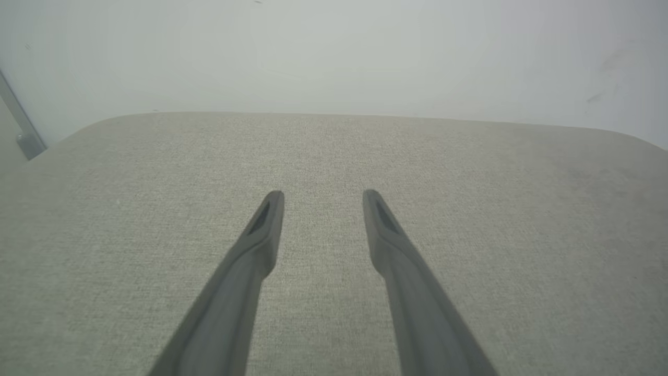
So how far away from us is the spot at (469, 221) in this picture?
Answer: 24.5cm
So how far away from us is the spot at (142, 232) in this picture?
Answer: 21.4cm
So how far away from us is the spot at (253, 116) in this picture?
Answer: 44.9cm
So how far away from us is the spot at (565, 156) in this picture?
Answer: 35.8cm
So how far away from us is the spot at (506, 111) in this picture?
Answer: 66.0cm
